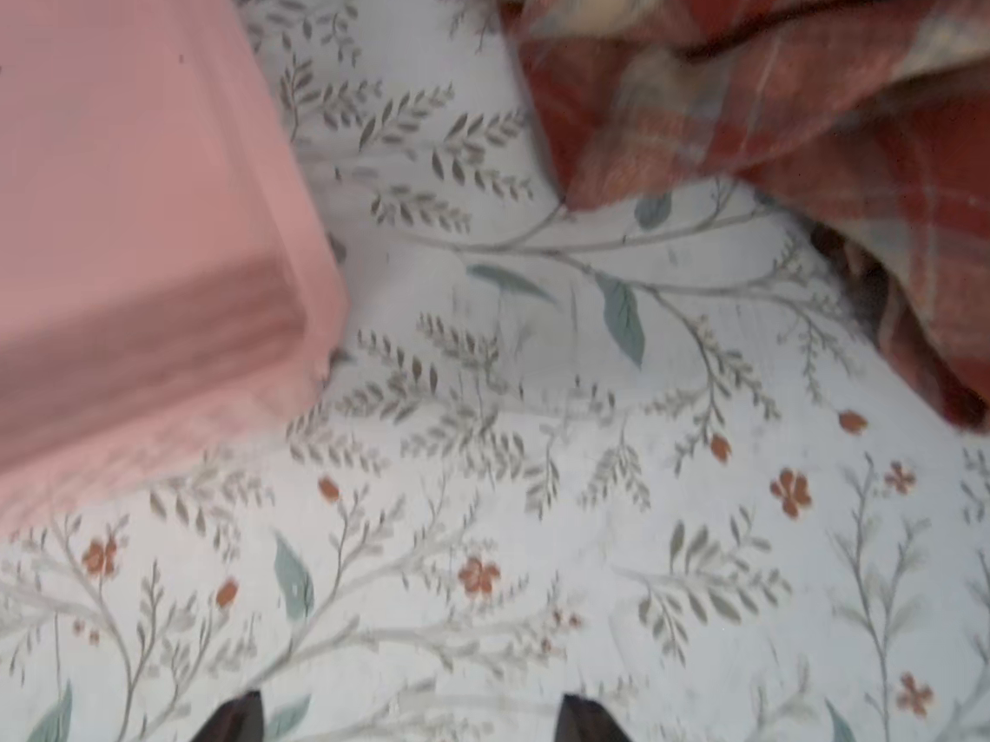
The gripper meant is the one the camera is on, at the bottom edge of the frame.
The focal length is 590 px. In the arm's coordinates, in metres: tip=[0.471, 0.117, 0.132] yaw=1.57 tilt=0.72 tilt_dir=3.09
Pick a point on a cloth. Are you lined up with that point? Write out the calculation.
Cloth: pixel (768, 55)
Where the gripper would land if lowered vertically: (410, 639)
Offset right in the picture ≈ 0.130 m
Offset up in the picture ≈ 0.195 m
Picture right, in the arm's axes = (cos(yaw), sin(yaw)) = (cos(1.57), sin(1.57)) = (0.001, 1.000)
Picture up, in the arm's axes = (-sin(yaw), cos(yaw)) = (-1.000, 0.001)
Move = offset right * picture right + offset up * picture up = 0.130 * (0.001, 1.000) + 0.195 * (-1.000, 0.001) = (-0.195, 0.130) m
Goal = tip + move = (0.471, 0.117) + (-0.195, 0.130) = (0.276, 0.247) m
Distance to move = sqrt((-0.195)^2 + 0.130^2) = 0.234 m
Lined up (within 0.02 m)? 0.234 >= 0.02, so no
